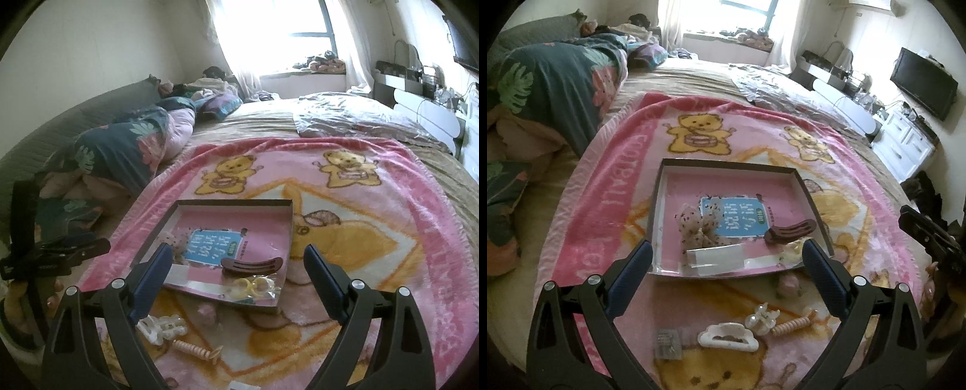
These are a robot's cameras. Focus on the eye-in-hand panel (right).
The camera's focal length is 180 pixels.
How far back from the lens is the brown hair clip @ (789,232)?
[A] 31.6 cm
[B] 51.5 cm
A
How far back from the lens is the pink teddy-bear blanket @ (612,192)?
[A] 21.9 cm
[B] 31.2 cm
B
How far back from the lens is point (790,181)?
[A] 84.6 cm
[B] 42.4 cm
B
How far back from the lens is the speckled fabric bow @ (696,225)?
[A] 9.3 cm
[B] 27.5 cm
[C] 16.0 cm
B
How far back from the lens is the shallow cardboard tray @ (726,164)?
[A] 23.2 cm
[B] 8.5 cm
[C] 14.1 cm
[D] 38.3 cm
D
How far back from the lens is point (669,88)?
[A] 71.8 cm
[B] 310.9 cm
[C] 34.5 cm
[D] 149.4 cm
A
